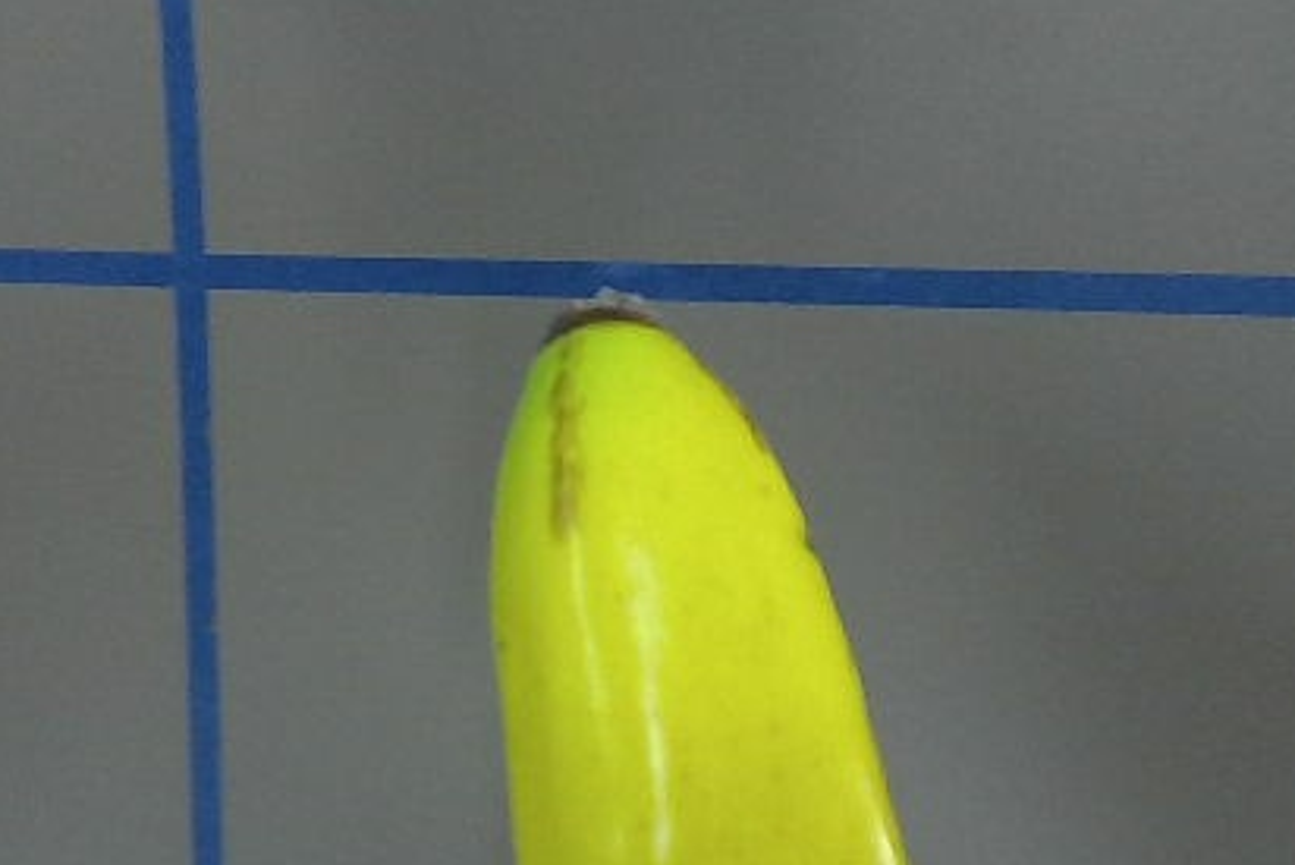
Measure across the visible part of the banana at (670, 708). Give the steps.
Real size ≈ 3.8 cm
Edges: (509, 729), (858, 685)
Size in pixels = √((858 − 509)² + (729 − 685)²) = 352 px
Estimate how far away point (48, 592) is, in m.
0.435
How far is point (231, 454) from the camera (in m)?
0.418
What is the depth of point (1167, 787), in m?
0.374
